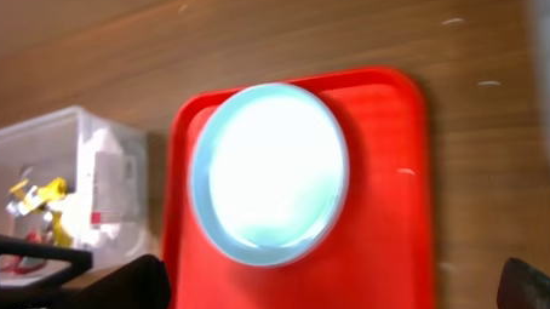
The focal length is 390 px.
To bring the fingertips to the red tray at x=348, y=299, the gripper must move 0.02 metres to the right, 0.22 metres down and 0.19 metres forward.
